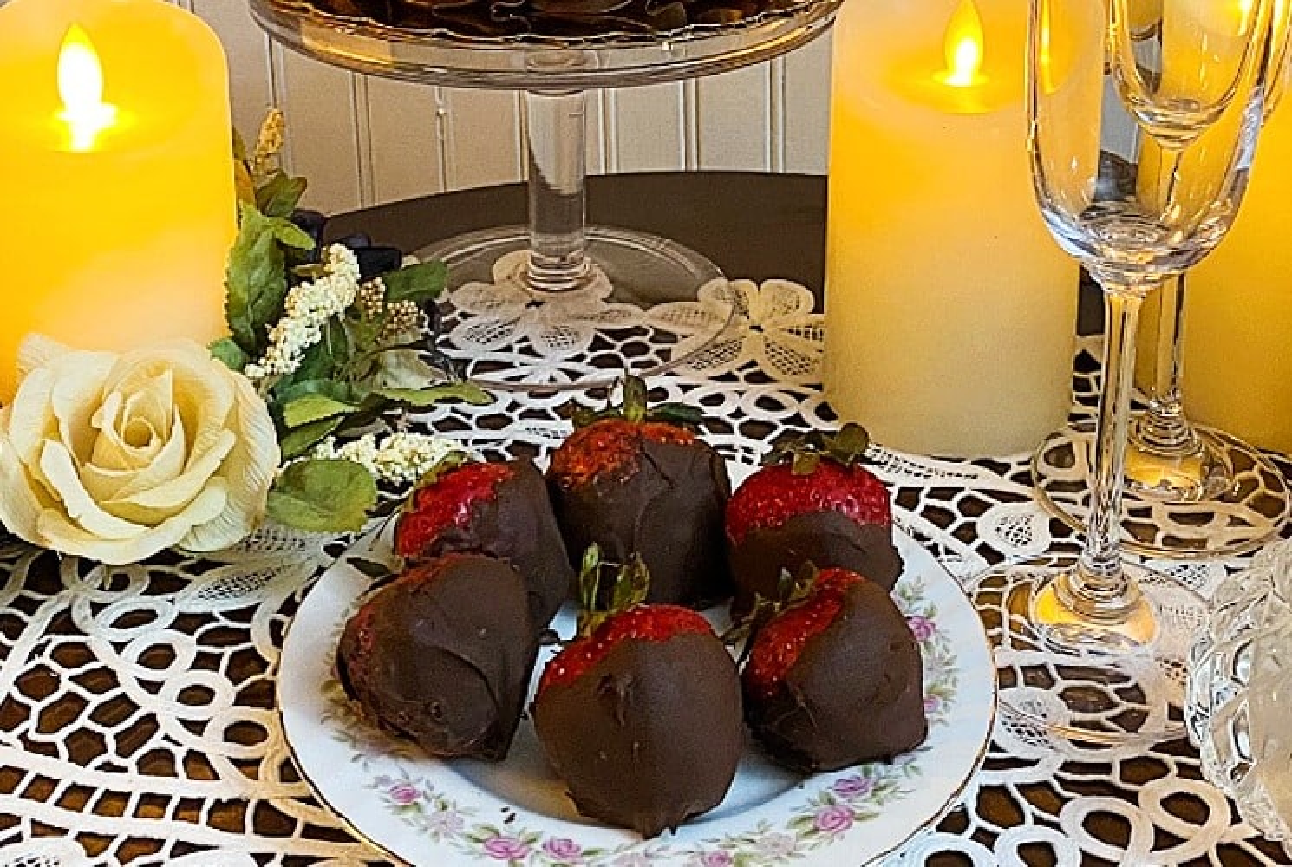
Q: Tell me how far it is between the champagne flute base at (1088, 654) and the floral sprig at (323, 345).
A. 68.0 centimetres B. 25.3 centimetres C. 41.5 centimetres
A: B. 25.3 centimetres
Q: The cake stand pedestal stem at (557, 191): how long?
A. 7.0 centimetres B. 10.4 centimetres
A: A. 7.0 centimetres
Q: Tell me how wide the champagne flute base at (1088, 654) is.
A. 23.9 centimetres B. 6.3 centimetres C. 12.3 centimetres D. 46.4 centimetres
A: B. 6.3 centimetres
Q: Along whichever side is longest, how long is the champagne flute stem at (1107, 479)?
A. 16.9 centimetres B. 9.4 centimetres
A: B. 9.4 centimetres
